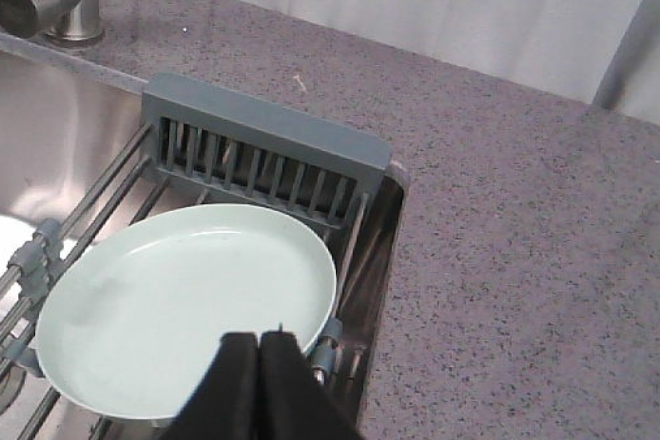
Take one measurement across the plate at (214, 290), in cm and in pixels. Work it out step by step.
Actual size ~ 18.2 cm
Opposite edges: (46, 374), (319, 238)
Size in the image = sqrt((319 - 46)**2 + (374 - 238)**2) = 305 px
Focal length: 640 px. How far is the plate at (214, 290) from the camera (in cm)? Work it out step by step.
Distance from the camera = focal length * actual size / size in the image = 640 * 18.2 / 305 = 38.2 cm
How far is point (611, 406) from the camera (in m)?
0.344
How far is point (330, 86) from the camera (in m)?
0.543
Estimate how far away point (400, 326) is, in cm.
36.7
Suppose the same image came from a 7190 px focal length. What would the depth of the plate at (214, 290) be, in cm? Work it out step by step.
Distance from the camera = focal length * actual size / size in the image = 7190 * 18.2 / 305 = 429.0 cm
